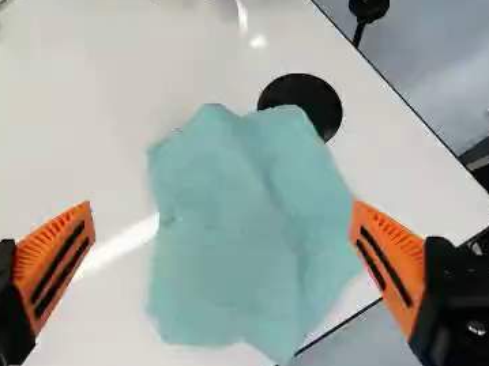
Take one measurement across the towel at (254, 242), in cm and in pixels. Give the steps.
Physical size ≈ 21.1 cm
Edges: (254, 110), (254, 347)
Size in pixels = 347 − 110 = 237 px
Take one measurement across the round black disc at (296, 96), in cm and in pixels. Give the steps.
Physical size ≈ 8.5 cm
Edges: (269, 83), (341, 119)
Size in pixels = √((341 − 269)² + (119 − 83)²) = 80 px
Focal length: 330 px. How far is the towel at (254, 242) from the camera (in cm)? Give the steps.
Distance = focal length × physical size / size in pixels = 330 × 21.1 / 237 = 29.4 cm
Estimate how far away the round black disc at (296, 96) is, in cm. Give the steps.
Distance = focal length × physical size / size in pixels = 330 × 8.5 / 80 = 35.1 cm
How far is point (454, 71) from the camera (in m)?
1.137
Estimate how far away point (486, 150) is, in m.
0.981
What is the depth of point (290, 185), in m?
0.310
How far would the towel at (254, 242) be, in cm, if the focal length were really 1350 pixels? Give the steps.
Distance = focal length × physical size / size in pixels = 1350 × 21.1 / 237 = 120.2 cm
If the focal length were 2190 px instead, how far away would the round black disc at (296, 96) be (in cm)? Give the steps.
Distance = focal length × physical size / size in pixels = 2190 × 8.5 / 80 = 232.7 cm
